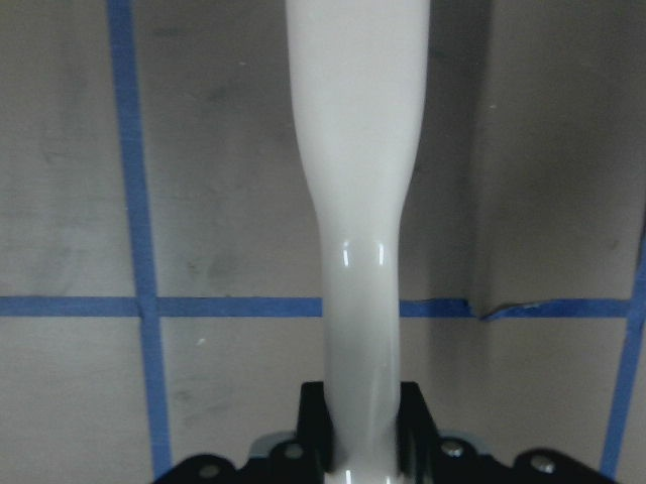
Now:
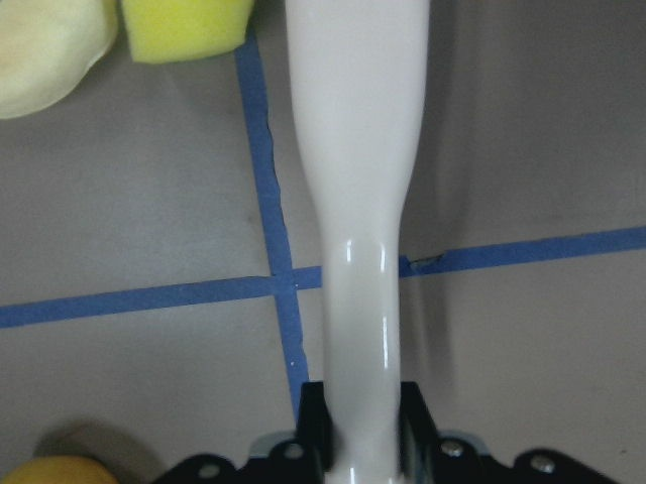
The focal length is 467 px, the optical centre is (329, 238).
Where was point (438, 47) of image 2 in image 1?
out of view
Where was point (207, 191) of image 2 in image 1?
out of view
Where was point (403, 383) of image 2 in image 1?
on the gripper
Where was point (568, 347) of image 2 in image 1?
out of view
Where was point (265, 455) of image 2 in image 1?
on the gripper
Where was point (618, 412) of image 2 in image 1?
out of view
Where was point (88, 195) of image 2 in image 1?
out of view
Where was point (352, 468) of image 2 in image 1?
moved
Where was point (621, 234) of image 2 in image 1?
out of view
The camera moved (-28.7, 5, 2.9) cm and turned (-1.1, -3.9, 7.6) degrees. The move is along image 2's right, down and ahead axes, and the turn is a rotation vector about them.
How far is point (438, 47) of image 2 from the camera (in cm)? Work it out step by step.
In image 1: out of view, so can't triangulate
Depth ≈ 17.6 cm
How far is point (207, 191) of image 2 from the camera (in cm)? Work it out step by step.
In image 1: out of view, so can't triangulate
Depth ≈ 18.9 cm
